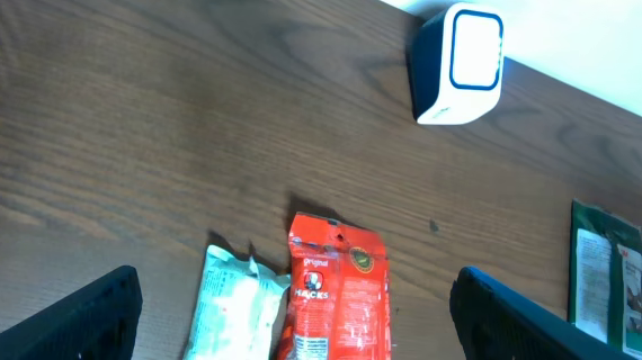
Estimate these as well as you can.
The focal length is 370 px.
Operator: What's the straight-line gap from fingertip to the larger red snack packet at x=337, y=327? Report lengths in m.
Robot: 0.270 meters
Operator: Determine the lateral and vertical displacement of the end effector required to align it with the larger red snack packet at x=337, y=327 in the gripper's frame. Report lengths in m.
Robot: right 0.041 meters, down 0.214 meters
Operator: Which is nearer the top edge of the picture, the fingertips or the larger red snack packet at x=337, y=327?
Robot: the fingertips
